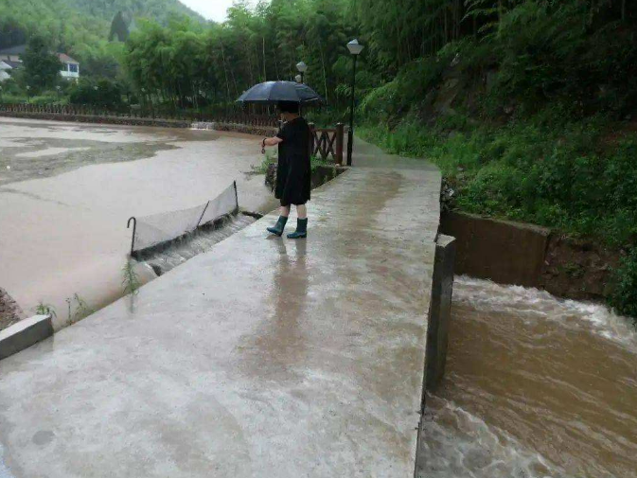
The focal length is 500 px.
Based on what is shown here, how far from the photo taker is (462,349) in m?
5.60

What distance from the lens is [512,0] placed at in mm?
13005

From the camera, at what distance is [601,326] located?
6.50m

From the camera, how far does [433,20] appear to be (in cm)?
1680

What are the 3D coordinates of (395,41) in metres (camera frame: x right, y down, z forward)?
(2.90, -7.48, 18.82)

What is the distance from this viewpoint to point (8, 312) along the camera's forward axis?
14.3 ft

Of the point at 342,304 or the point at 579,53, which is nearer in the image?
the point at 342,304

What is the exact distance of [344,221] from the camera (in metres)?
6.29

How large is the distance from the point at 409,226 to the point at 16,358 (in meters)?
4.37

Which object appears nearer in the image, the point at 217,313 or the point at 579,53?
the point at 217,313

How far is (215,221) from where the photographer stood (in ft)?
24.4

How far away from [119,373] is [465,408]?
3.00 metres

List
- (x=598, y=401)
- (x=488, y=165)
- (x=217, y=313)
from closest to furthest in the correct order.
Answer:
(x=217, y=313)
(x=598, y=401)
(x=488, y=165)

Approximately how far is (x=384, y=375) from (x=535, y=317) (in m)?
4.56

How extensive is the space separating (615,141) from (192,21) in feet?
122

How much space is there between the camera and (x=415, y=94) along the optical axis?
16.8m

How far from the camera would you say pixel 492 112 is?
12.8 metres

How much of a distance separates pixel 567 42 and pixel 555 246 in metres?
6.23

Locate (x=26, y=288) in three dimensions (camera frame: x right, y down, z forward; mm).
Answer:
(-3298, 555, 5577)

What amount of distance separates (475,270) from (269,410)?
20.2ft

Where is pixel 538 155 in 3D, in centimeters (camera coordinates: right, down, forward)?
(412, -156, 937)

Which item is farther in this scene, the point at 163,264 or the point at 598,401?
the point at 163,264

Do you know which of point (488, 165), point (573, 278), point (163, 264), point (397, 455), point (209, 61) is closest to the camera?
point (397, 455)
